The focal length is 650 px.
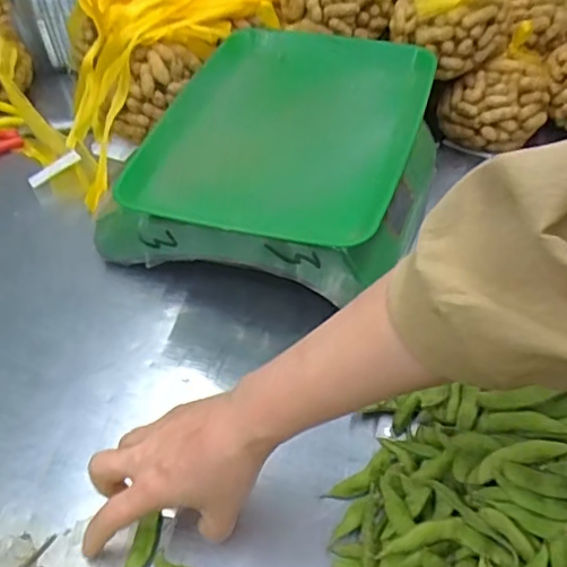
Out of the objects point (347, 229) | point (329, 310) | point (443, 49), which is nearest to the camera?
point (347, 229)

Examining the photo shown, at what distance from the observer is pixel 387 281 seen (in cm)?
34.5

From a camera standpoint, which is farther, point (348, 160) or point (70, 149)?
point (70, 149)

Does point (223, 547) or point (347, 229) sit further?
point (347, 229)

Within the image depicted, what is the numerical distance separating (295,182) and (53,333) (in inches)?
10.06

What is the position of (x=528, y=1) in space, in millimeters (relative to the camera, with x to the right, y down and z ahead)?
(264, -302, 706)

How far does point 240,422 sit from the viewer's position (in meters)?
0.38

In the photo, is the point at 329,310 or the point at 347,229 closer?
the point at 347,229

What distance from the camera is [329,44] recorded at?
671mm

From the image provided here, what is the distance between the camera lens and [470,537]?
387 millimetres

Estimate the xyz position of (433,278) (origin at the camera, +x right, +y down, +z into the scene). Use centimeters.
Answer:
(7.1, -0.2, 30.5)

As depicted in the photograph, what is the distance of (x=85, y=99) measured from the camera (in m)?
0.76

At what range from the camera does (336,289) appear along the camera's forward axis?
54.7cm

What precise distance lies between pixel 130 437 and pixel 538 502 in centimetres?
27.0

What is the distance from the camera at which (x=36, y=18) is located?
82.6 cm

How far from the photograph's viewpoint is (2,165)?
2.478 ft

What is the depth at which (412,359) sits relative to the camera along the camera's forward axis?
0.33 m

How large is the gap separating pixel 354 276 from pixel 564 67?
36.1 cm

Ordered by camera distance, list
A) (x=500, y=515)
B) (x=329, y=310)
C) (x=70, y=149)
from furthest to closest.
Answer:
(x=70, y=149) > (x=329, y=310) > (x=500, y=515)

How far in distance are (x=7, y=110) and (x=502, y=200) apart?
27.40 inches

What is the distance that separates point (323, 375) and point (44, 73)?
27.81 inches

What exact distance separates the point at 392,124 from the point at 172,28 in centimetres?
27.3

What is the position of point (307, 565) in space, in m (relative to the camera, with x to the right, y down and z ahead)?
(0.017, 0.193, 0.430)
